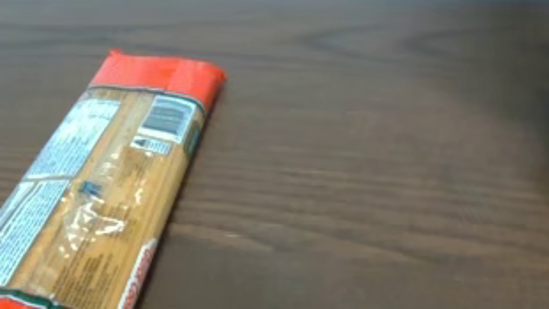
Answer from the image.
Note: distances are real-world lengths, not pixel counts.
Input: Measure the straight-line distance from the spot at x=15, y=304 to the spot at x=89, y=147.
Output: 4.7 inches
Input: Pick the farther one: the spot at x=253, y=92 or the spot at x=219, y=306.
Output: The spot at x=253, y=92
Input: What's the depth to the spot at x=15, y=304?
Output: 9.1 inches
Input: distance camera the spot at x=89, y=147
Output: 13.0 inches
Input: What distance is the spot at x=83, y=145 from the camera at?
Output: 13.1 inches
